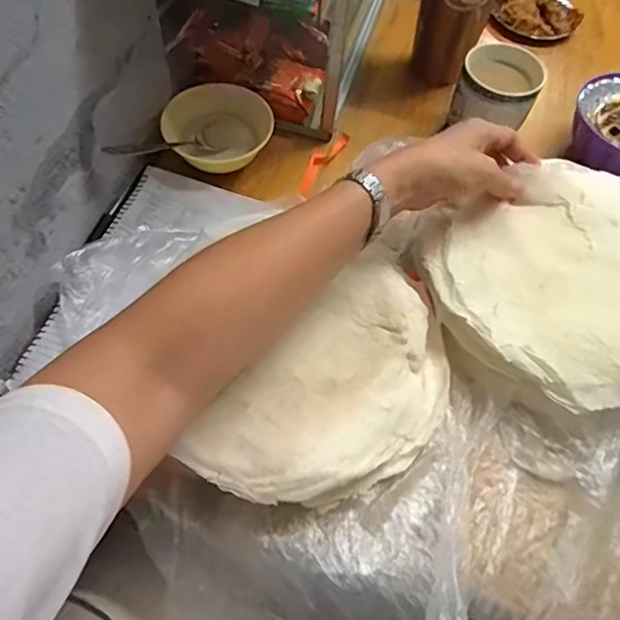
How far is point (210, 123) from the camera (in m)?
0.54
